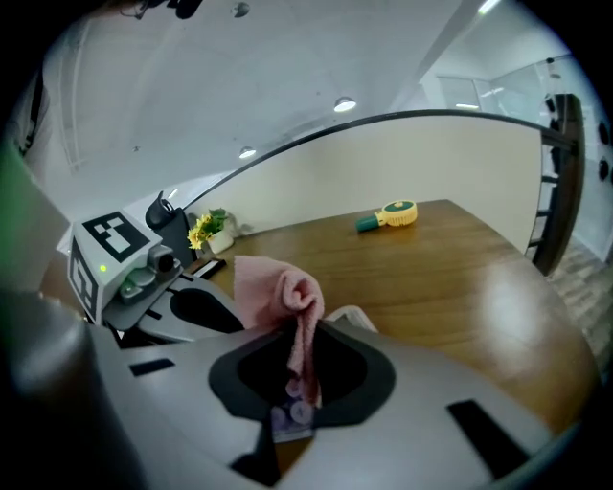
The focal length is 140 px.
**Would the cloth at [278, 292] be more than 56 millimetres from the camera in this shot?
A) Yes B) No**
A)

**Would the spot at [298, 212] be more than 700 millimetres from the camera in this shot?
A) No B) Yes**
A)

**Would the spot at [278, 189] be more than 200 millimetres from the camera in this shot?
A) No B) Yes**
B)

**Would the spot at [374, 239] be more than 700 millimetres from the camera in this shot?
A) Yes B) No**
B)

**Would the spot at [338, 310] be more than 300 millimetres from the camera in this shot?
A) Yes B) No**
B)

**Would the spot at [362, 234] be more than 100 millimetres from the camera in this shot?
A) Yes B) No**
A)

